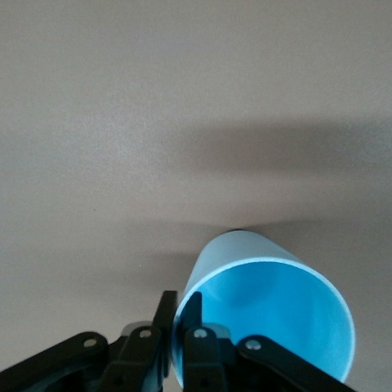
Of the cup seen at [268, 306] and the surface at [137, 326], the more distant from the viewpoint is the cup seen at [268, 306].
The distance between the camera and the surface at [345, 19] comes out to 18.0 cm.
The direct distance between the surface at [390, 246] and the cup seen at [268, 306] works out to 8.6 cm.
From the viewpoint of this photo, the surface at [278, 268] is 20.5 cm away.
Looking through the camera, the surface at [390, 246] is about 19.7 cm away.
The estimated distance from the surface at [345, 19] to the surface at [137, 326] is 19.7 cm.
